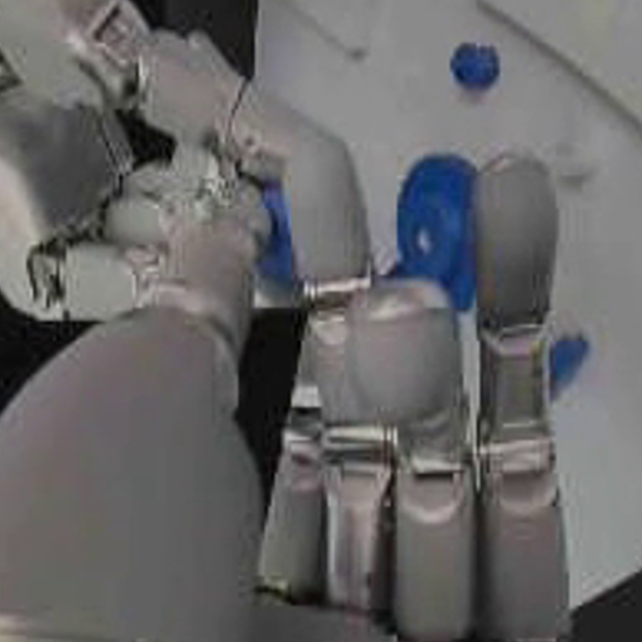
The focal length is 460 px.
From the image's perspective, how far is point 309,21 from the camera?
266 millimetres

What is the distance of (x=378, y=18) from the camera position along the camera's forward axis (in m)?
0.215

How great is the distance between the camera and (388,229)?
0.258 metres

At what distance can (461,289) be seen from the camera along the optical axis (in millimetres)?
202

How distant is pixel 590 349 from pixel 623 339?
0.016m

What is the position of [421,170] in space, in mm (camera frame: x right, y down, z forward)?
(47, -55, 204)

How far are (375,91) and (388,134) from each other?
0.068 ft

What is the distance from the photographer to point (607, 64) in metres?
0.122

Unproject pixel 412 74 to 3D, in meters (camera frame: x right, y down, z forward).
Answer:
(0.046, -0.096, 0.209)

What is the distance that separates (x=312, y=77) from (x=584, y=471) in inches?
9.43

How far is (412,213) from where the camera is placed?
209 mm

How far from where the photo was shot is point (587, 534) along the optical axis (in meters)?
0.174

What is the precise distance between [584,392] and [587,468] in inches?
1.05

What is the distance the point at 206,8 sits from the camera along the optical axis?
41.7 cm

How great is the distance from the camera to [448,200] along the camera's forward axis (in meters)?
0.191

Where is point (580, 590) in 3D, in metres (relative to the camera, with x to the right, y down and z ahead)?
(0.124, 0.097, 0.179)
